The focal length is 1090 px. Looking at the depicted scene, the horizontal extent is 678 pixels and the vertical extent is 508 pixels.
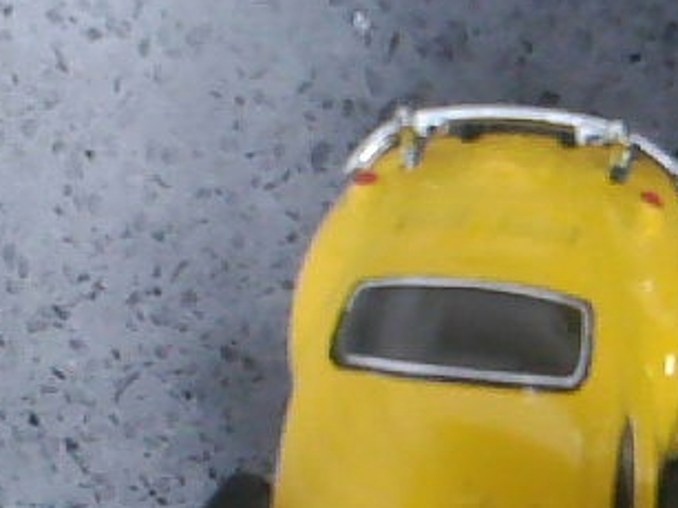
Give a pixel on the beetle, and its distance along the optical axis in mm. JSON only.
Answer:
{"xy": [473, 237], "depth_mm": 111}

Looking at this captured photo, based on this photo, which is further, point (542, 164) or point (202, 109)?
point (202, 109)

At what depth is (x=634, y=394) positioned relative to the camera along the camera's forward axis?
103 mm

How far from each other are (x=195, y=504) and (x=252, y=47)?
63mm

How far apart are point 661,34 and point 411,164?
3.5 centimetres

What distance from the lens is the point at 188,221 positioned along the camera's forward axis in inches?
6.00

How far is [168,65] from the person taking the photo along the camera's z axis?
0.499 feet

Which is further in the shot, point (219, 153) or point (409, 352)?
point (219, 153)

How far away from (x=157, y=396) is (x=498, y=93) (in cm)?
6.4

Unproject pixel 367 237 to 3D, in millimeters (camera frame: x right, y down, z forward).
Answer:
(3, -2, 114)

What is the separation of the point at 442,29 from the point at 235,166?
3.4cm

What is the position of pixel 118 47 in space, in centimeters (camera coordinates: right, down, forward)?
(-3.0, -2.8, 15.5)

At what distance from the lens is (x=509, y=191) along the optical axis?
113mm

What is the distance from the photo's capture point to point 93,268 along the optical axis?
0.159 meters

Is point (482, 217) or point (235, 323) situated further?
point (235, 323)

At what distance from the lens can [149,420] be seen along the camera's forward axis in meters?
0.157

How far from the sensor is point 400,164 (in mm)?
120

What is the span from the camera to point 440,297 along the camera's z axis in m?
0.108
